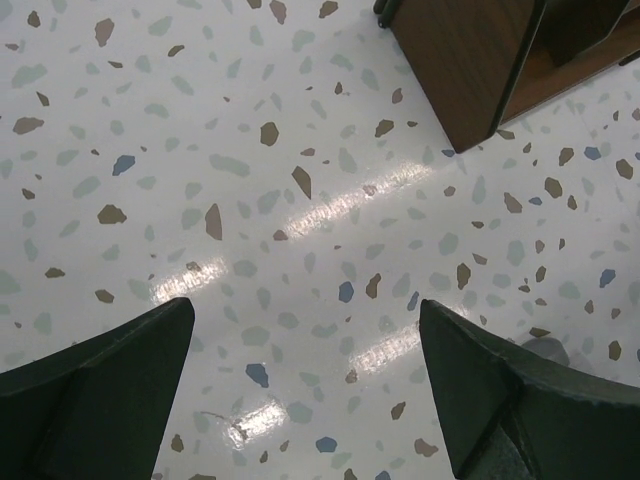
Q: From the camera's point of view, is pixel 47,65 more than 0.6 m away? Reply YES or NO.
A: NO.
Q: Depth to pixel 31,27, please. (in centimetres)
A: 28.5
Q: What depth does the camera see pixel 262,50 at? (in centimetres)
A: 30.5
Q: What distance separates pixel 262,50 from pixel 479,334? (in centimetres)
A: 28.2
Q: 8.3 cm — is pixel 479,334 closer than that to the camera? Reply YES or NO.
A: NO.
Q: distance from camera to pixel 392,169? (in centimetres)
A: 31.1
